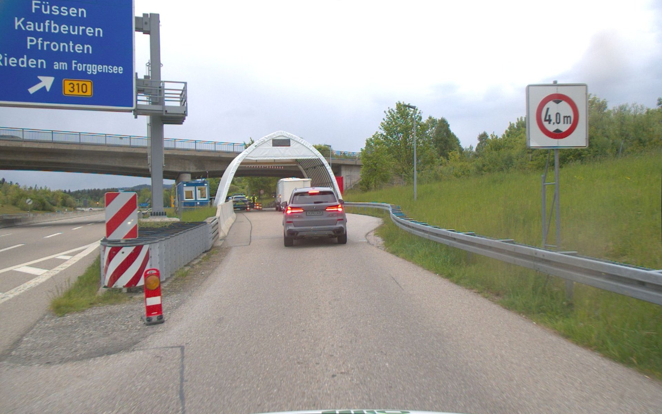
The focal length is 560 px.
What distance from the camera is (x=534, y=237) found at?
11411 mm

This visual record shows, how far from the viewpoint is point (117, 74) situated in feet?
72.3

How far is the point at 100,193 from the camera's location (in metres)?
9.25

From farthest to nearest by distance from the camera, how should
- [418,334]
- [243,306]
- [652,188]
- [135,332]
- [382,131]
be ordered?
[382,131], [652,188], [243,306], [135,332], [418,334]

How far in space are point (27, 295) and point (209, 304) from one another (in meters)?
4.34

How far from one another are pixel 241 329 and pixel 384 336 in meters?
1.83

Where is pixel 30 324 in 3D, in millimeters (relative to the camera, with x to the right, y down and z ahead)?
(-4182, 1578, 7620)

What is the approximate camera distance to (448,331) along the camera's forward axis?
6.25 m

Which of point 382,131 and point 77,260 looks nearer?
point 77,260

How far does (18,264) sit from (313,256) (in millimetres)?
9110

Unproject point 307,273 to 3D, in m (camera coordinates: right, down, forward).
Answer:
(-0.60, 1.39, 11.65)

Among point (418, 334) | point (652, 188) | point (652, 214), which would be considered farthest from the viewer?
point (652, 188)

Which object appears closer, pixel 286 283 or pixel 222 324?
pixel 222 324

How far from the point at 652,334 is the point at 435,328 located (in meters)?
2.21

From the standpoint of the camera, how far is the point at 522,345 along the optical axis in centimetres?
561

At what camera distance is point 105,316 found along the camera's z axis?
27.2 feet

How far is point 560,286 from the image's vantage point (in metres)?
8.04

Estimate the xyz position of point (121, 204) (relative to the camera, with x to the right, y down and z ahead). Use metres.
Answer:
(-3.61, 0.02, 9.34)

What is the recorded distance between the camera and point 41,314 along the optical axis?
27.6 feet

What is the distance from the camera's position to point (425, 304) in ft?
25.9

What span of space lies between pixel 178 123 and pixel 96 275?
14.3 metres

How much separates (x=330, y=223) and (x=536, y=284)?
9.17 m

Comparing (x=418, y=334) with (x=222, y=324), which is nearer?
(x=418, y=334)
